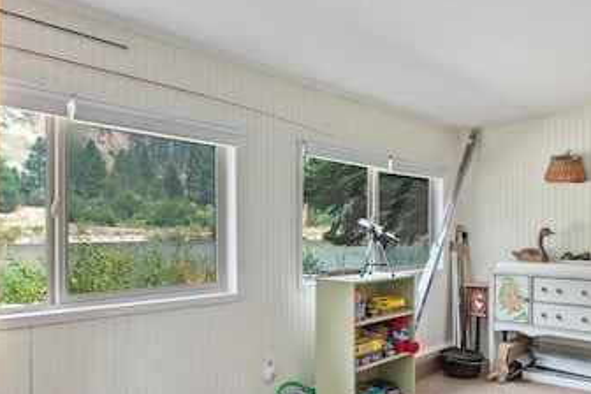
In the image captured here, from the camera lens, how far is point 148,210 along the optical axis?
246 centimetres

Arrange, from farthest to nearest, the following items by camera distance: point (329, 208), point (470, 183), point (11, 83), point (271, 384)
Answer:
1. point (470, 183)
2. point (329, 208)
3. point (271, 384)
4. point (11, 83)

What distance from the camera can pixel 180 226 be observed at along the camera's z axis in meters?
2.58

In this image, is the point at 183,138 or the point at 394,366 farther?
the point at 394,366

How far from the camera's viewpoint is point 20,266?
2038mm

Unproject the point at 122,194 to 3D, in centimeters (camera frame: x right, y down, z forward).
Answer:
(-81, -1, 237)

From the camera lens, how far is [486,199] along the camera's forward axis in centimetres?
433

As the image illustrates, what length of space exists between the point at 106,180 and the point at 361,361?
1.69 meters

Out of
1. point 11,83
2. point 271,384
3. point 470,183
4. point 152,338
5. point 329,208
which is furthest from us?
point 470,183

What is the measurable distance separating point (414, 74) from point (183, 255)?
5.62ft

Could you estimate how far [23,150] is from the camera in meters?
2.09

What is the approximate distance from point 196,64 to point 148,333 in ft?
4.45

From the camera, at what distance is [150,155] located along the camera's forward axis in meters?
2.48

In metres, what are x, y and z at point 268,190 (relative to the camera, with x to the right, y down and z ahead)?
(-0.16, -0.03, 2.92)

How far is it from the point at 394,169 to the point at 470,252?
121 cm

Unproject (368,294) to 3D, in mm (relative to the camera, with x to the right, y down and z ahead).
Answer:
(486, 653, 3273)

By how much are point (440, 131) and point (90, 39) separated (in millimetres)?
3045

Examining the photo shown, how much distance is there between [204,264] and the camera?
8.81 feet

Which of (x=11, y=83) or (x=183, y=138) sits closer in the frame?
(x=11, y=83)

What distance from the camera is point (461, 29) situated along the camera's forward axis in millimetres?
2357

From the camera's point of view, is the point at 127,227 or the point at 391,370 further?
the point at 391,370

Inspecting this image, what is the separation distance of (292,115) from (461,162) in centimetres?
200

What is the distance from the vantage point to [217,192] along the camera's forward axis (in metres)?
2.75
